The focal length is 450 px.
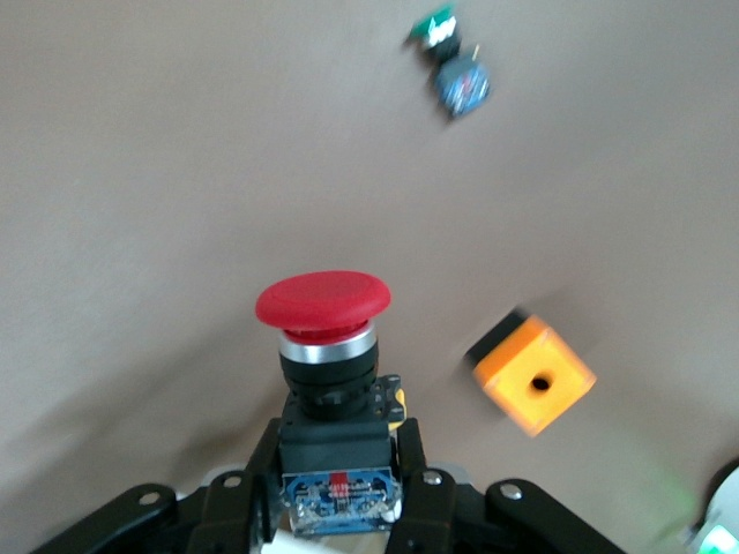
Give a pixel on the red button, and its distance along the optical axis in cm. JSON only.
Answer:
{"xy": [325, 301], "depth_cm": 12.8}

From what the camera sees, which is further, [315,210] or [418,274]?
[418,274]

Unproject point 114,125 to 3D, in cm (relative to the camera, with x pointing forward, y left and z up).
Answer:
(36.5, 21.2, 12.7)

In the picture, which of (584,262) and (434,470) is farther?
(584,262)

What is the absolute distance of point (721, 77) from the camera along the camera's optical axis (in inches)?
15.94

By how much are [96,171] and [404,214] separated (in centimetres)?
26.7

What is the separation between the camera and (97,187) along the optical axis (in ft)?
1.24

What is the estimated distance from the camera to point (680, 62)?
39.8 centimetres

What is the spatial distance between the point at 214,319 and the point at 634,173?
0.42 meters

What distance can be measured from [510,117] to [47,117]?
0.39 metres

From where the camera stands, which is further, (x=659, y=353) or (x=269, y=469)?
(x=659, y=353)

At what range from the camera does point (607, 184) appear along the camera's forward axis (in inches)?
16.64

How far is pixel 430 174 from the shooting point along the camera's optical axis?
40.3 cm

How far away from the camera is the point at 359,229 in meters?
0.41

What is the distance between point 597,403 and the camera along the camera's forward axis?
19.37 inches

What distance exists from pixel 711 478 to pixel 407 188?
0.52 meters

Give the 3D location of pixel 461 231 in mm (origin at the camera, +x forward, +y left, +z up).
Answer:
(421, -84, 45)

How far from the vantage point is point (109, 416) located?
0.43 m
